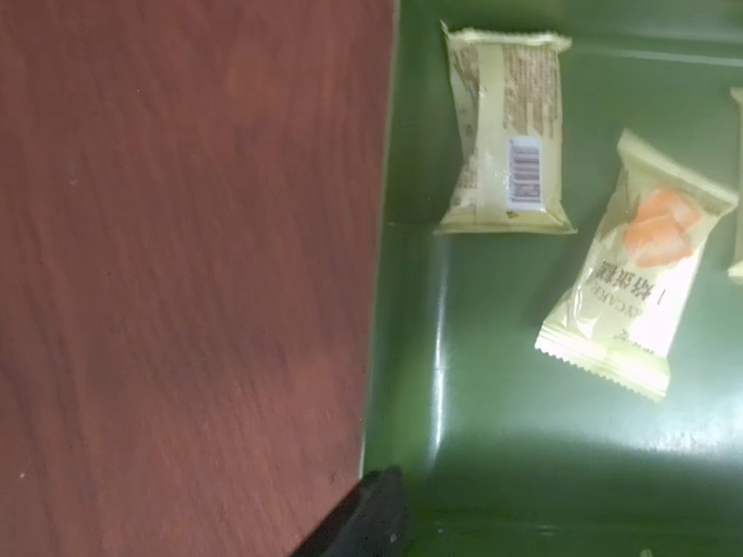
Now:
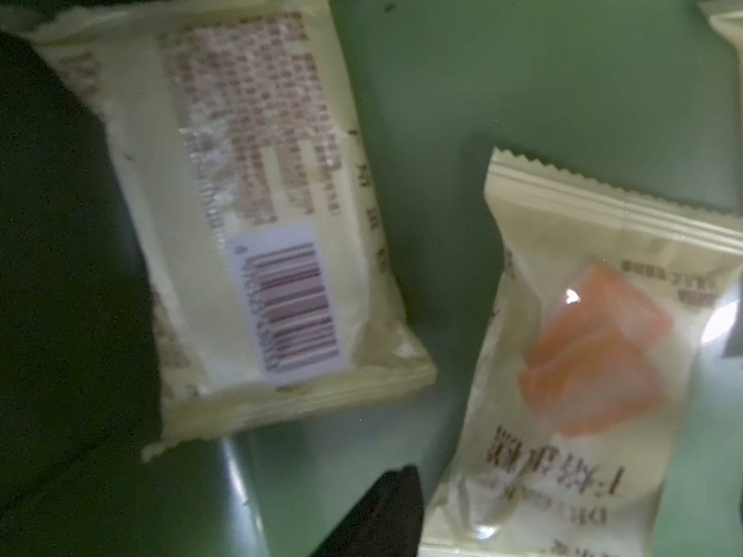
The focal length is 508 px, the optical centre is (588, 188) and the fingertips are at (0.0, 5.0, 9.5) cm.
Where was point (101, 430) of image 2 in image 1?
[416, 217]
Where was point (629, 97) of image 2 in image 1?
[687, 120]
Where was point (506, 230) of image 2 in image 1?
[626, 161]
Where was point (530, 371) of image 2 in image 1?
[629, 228]
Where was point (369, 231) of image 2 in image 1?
[561, 151]
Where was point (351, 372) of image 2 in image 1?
[542, 213]
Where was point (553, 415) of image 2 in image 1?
[635, 253]
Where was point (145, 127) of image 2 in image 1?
[491, 79]
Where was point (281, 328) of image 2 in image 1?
[518, 182]
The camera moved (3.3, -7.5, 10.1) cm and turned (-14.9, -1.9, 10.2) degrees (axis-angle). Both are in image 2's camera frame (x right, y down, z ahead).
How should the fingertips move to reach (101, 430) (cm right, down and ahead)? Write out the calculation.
Match in image 1: (416, 217)
Lens distortion: small
Corrected for the turn = (416, 217) rotated by (14.9, 1.9, -10.2) degrees = (429, 113)
Shift in x = 429 - 101 = 328 px
Pixels from centre = 429 - 588 = -159 px
Depth = (focal length * move right - pixels from centre * move ahead) / shift = (508 * 3.3 - (-159) * 10.1) / 328 = (1676.4 - (-1605.9)) / 328 = 3282.3 / 328 = 10.0 cm
Right of the camera ~ -9.6 cm
Down from the camera ~ 4.5 cm
Offset = (right, down, depth) - fingertips = (-9.6, 4.5, 10.0) - (0.0, 5.0, 9.5) = (-9.6, -0.5, 0.5) cm
Would closing now pinch that exact spot? no
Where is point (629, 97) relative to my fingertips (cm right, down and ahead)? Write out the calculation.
Match in image 1: (687, 120)
Lens distortion: small
Corrected for the turn = (687, 120) rotated by (14.9, 1.9, -10.2) degrees = (686, -43)
Shift in y = -43 - 97 = -140 px
Pixels from centre = -43 - 188 = -231 px
Depth = (focal length * move down - pixels from centre * move ahead) / shift = (508 * (-7.5) - (-231) * 10.1) / (-140) = (-3810 - (-2333.1)) / (-140) = -1476.9 / (-140) = 10.5 cm
Right of the camera = (x - centre x) * depth / focal length = (629 - 588) * 10.5 / 508 = 0.8 cm
Down from the camera = (y - centre y) * depth / focal length = (97 - 188) * 10.5 / 508 = -1.9 cm
Offset = (right, down, depth) - fingertips = (0.8, -1.9, 10.5) - (0.0, 5.0, 9.5) = (0.8, -6.9, 1.0) cm
Would closing now pinch that exact spot? no
